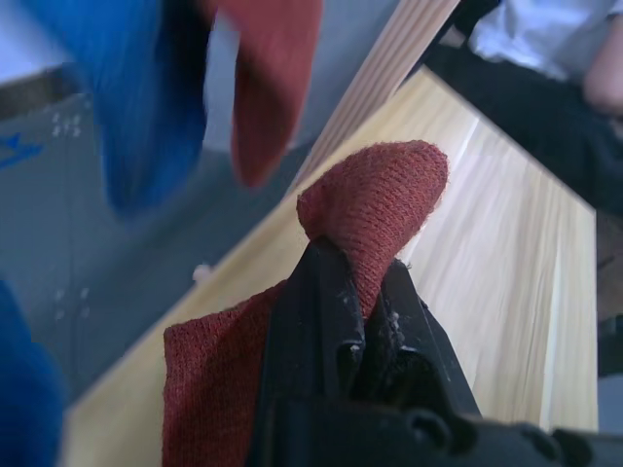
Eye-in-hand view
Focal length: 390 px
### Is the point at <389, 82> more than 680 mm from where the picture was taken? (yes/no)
No

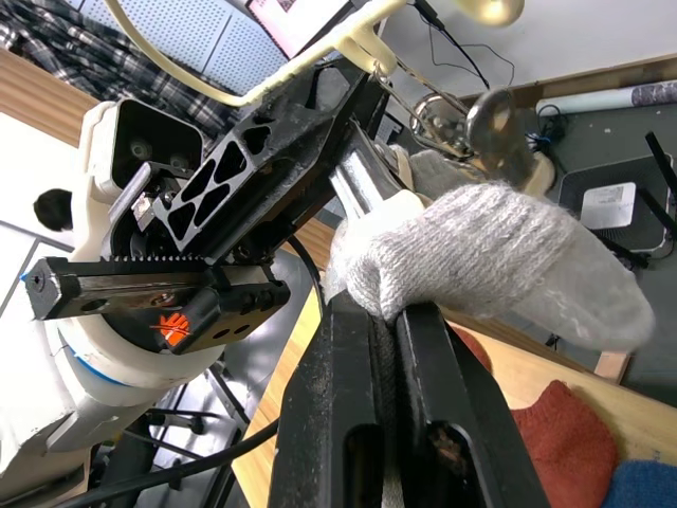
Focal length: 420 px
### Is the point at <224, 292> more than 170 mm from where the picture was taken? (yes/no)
No

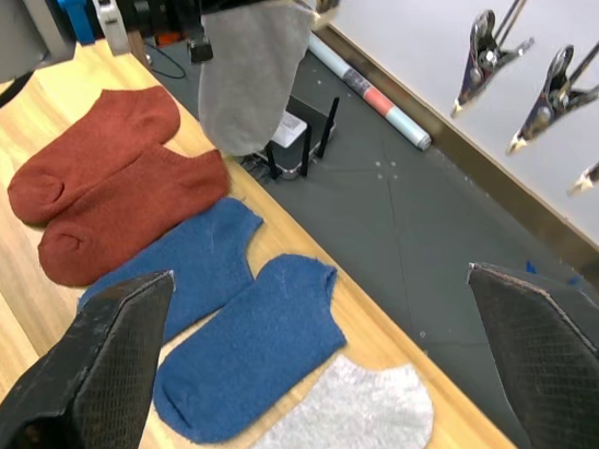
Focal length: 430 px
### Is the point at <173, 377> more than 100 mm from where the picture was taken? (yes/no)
Yes

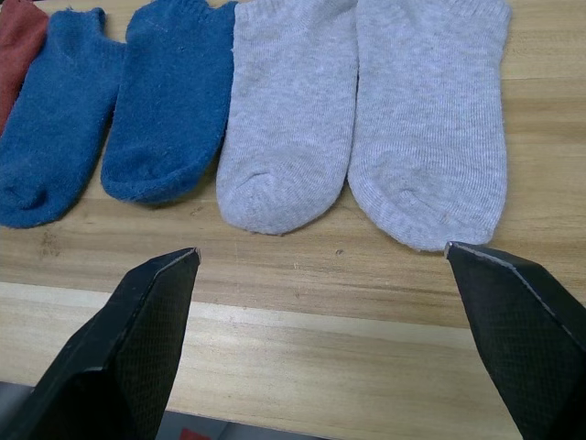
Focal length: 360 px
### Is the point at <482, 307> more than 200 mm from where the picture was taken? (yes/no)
No

